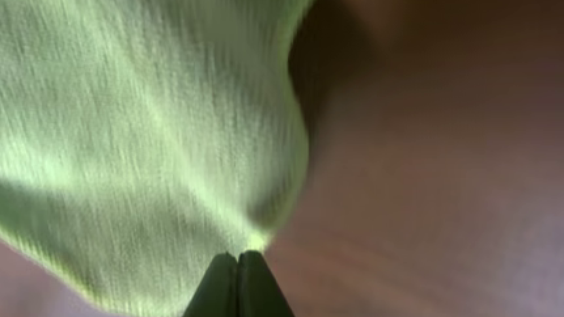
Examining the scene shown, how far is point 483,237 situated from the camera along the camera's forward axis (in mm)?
148

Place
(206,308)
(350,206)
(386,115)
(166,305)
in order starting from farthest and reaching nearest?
(166,305)
(350,206)
(386,115)
(206,308)

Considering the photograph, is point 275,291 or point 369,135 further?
point 369,135

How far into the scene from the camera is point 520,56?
111 millimetres

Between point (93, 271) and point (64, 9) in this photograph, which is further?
point (93, 271)

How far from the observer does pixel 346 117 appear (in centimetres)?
12.3

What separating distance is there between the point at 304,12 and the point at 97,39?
5.4 centimetres

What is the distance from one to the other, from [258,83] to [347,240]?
2.73 inches

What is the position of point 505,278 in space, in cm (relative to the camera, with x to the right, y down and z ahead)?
(7.6, 4.1, 15.9)

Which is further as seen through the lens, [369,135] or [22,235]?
[22,235]

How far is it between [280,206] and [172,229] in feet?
0.13

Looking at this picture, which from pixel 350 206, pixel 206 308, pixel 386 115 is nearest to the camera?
pixel 206 308

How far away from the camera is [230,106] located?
0.373 feet

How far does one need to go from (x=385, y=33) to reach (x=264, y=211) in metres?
0.07

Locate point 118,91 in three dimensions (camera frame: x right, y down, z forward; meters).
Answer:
(-0.046, -0.019, 0.114)

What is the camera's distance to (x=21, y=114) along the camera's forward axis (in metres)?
0.12

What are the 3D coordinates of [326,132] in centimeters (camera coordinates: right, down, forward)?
(1.3, -0.8, 12.7)

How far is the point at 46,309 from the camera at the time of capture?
7.57 inches

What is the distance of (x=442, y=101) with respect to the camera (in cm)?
11.9

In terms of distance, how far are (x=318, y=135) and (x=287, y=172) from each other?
1.5 cm

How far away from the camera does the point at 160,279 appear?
6.28 inches

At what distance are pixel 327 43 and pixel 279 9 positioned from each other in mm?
16

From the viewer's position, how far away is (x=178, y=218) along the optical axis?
14.2 cm
